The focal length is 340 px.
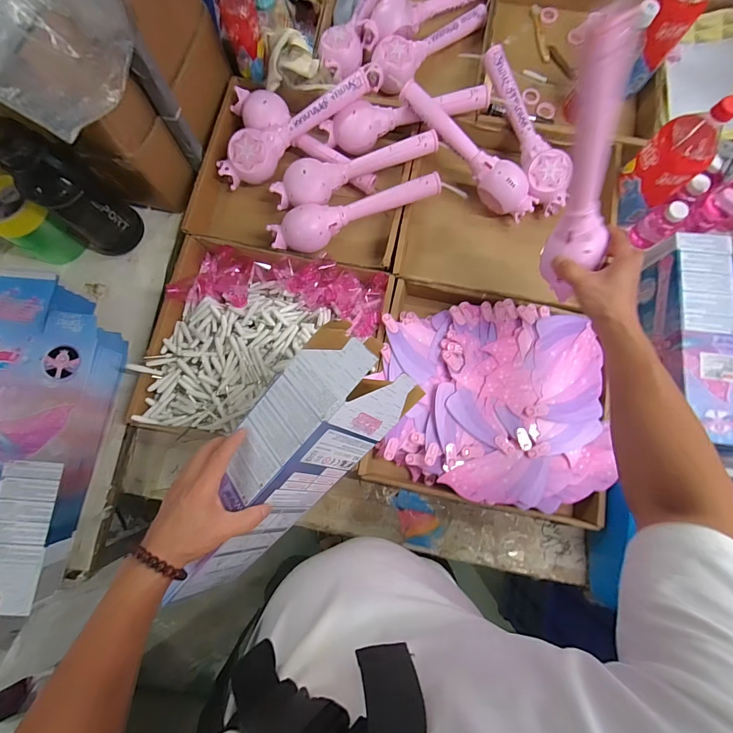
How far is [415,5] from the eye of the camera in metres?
0.710

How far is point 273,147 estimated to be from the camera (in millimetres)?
640

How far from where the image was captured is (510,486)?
0.534m

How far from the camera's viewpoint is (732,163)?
619mm

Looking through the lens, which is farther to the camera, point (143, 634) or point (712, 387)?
point (712, 387)

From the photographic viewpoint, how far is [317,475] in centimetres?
41.0

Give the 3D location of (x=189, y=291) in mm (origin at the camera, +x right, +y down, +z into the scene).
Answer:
(-322, -137, 625)

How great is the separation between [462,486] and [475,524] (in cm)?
9.8

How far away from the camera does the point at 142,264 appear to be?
2.151 feet

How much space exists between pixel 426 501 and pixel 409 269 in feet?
1.377

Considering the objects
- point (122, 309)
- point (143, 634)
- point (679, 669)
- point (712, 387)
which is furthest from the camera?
point (122, 309)

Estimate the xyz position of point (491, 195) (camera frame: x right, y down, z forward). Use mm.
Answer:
(231, -315, 638)

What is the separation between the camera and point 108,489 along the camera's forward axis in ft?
1.890

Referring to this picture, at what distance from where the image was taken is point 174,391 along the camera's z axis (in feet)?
1.872

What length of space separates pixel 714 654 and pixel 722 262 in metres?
0.629

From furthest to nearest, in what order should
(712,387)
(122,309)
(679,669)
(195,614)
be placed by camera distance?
(195,614), (122,309), (712,387), (679,669)

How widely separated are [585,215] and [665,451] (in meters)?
0.281

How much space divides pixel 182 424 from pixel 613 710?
0.586 metres

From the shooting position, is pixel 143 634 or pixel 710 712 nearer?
pixel 710 712

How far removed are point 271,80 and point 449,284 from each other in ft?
1.750

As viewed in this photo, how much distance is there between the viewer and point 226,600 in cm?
125.0

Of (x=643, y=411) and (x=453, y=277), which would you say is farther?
(x=453, y=277)

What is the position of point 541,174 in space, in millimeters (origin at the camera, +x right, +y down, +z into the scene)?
(320, -349, 633)
